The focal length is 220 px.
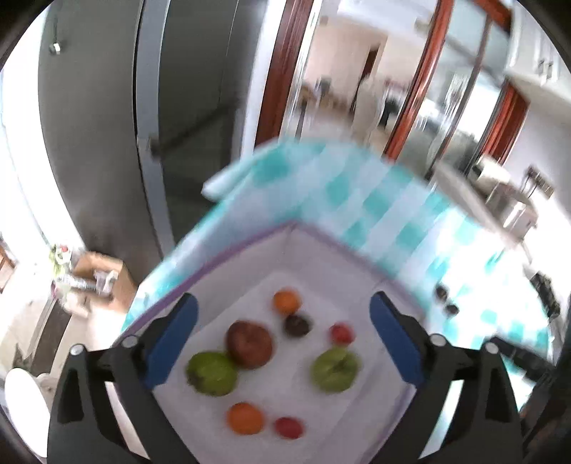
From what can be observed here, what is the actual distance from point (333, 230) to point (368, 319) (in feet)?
0.601

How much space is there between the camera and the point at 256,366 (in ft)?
0.814

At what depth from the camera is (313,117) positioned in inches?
152.26

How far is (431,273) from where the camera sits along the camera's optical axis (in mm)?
447

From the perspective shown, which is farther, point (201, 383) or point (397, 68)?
point (397, 68)

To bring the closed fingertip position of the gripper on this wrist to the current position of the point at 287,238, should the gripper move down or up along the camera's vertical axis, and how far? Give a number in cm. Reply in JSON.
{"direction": "up", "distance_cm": 3.0}

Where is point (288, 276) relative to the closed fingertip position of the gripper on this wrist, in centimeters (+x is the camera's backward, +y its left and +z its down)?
(-25.1, -0.6, 3.6)

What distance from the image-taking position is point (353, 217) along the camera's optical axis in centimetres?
45.2

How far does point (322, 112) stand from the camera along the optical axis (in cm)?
430.9

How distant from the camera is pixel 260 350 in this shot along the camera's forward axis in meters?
0.257

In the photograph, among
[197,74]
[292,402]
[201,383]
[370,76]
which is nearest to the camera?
[201,383]

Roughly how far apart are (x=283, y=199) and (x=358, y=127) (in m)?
2.156

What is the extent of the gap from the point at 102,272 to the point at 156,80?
0.945 meters

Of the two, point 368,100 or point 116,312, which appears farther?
point 368,100

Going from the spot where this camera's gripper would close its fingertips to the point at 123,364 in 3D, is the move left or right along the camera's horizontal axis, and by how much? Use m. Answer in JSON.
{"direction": "left", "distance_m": 0.056}

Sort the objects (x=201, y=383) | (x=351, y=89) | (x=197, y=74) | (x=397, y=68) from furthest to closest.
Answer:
(x=351, y=89), (x=397, y=68), (x=197, y=74), (x=201, y=383)

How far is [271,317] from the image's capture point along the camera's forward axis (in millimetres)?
346

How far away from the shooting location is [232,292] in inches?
12.52

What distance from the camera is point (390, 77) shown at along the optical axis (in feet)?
10.320

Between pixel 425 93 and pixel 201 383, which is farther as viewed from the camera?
pixel 425 93

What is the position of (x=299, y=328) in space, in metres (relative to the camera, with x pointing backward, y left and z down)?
(-0.314, -0.022, 0.141)

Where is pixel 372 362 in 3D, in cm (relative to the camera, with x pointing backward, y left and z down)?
(-31.3, -15.0, 21.8)

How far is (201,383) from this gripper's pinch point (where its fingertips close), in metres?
0.188

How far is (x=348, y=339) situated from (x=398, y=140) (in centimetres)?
118.2

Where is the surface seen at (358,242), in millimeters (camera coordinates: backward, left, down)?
(-474, -164, 14)

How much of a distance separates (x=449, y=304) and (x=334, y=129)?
3.789 m

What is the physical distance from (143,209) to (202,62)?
44.7 cm
